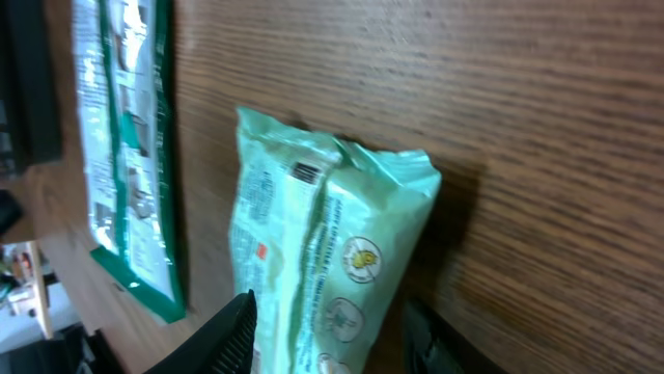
**Find the distance between the package at x=335, y=198 and the camera. Report lengths in inches.**
3.7 inches

**End effector frame, image vertical: up or down toward the package at x=335, y=198?**
up

